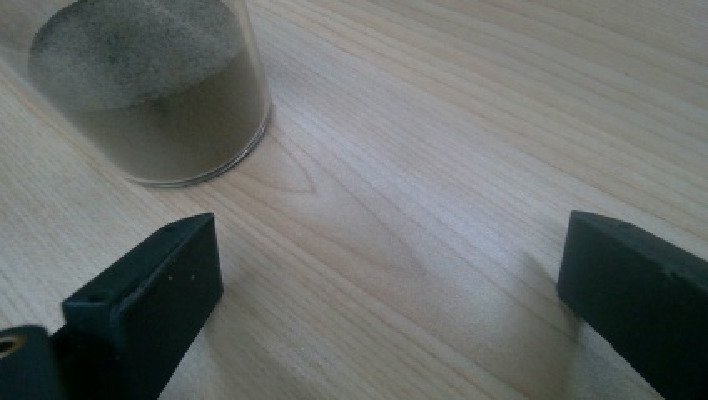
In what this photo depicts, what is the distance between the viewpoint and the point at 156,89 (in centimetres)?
10.0

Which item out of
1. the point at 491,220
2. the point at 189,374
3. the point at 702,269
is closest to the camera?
the point at 702,269

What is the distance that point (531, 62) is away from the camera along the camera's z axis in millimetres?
165

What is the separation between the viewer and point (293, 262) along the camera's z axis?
121 mm

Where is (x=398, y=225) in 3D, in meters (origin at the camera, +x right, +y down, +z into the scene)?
(0.016, 0.009, 0.127)

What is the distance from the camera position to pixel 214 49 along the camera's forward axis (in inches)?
4.11

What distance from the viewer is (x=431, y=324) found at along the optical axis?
0.366 feet

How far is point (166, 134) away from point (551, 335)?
134mm

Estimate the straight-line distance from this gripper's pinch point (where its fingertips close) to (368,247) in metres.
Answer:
0.01

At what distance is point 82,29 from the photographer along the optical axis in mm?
84

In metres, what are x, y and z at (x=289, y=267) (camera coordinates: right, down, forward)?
(-0.021, 0.023, 0.121)

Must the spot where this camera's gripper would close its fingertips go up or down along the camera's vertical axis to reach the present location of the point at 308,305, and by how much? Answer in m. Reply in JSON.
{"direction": "down", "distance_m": 0.027}

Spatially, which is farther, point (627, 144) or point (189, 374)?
point (627, 144)

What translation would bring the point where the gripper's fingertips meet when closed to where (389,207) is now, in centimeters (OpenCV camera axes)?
(0.4, -0.4, 1.8)

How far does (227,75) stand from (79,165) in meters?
0.08

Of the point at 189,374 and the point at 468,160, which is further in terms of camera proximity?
the point at 468,160

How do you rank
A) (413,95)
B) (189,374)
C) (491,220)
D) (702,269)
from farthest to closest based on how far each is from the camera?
(413,95), (491,220), (189,374), (702,269)

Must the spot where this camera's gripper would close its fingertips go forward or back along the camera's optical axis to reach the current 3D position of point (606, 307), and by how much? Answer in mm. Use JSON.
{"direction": "back", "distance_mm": 36}

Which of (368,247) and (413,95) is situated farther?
(413,95)

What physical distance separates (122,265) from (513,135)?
0.14 meters

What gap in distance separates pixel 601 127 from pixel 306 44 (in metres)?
0.13

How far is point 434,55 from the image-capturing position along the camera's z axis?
16.8 cm

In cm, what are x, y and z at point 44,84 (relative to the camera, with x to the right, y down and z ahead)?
(-8.2, -3.1, 9.5)

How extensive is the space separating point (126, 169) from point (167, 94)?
0.136 ft

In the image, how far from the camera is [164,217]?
13.0cm

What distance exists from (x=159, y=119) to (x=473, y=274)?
0.11m

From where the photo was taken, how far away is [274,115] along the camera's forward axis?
0.15 m
